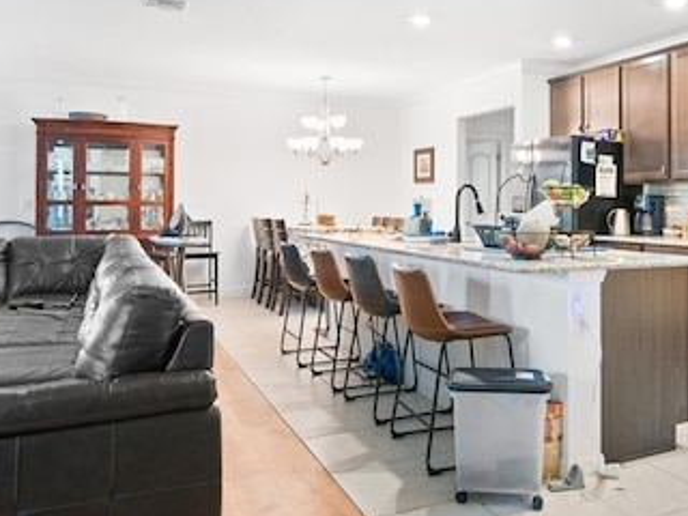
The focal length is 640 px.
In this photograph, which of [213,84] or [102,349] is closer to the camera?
[102,349]

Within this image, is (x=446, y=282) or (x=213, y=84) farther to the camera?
(x=213, y=84)

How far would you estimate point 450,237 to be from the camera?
160 inches

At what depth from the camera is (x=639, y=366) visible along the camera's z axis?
109 inches

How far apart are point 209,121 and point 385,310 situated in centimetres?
531

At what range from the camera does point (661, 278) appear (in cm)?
278

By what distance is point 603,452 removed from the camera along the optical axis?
2.71 meters

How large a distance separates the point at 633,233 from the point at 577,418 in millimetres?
3238

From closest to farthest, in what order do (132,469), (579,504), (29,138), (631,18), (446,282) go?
(132,469) → (579,504) → (446,282) → (631,18) → (29,138)

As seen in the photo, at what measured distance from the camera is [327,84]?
7435 millimetres

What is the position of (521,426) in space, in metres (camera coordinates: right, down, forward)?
(0.69, 0.64, 2.42)

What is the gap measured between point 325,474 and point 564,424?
1.03 m

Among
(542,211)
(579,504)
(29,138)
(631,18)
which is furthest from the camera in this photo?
(29,138)

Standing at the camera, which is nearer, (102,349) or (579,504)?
(102,349)

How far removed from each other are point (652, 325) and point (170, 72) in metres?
5.75

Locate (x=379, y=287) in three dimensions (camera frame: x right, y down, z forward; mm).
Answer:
(197, 145, 3316)

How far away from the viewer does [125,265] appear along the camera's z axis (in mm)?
2863

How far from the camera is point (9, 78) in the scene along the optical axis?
23.6 feet

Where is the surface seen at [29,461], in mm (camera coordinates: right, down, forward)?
(-799, 518, 1780)

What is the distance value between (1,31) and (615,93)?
17.1 ft

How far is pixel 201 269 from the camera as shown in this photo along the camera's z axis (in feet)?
26.4

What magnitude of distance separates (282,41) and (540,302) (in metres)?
3.79

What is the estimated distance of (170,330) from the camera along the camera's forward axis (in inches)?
77.7
